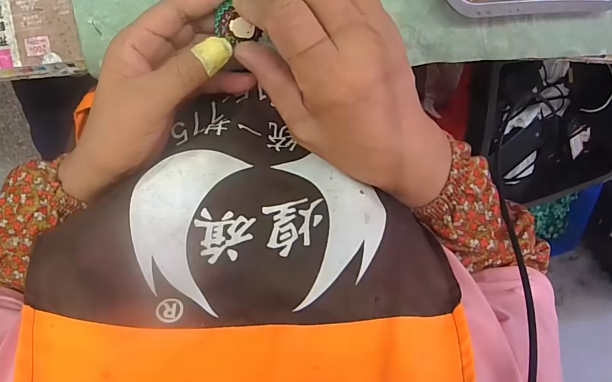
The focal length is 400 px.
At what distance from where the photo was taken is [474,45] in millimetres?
318

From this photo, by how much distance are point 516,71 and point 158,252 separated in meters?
0.61

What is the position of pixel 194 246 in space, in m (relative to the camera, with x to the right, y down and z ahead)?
(-0.066, 0.034, 0.235)

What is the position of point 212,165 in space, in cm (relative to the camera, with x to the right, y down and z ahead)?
(-5.9, -1.6, 25.1)

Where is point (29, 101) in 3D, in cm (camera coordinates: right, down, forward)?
(-33.9, -10.3, 40.5)

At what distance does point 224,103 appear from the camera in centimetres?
28.9

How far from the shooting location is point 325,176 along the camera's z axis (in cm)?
25.4

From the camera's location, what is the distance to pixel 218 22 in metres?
0.22

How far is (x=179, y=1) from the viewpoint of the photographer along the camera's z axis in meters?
0.22

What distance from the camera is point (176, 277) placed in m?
0.22

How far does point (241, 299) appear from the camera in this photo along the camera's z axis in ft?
0.72

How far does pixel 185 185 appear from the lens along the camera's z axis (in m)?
0.24

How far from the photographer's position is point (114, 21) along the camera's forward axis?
252 millimetres

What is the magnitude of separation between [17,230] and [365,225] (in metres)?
0.25

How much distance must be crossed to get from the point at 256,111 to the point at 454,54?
0.596 feet
